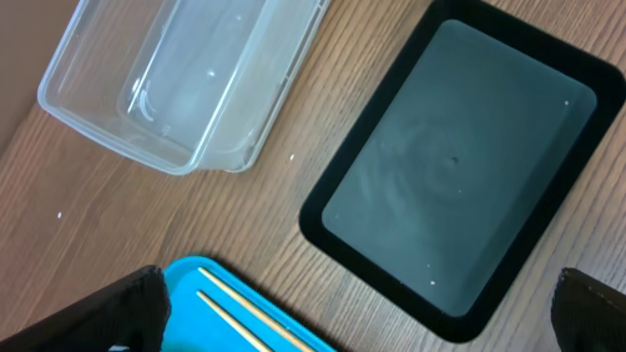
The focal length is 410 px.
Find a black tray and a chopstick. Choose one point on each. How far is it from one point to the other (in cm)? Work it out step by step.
Black tray: at (490, 111), depth ≈ 38.7 cm
Chopstick: at (288, 335), depth ≈ 39.1 cm
Offset across the image ≈ 29.1 cm
Depth offset = 39.1 − 38.7 = 0.4 cm
Total distance = √(offset across the image² + depth offset²) = √(29.1² + 0.4²) = 29.1 cm
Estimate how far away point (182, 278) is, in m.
0.426
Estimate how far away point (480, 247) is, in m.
0.373
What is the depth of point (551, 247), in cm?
36.2
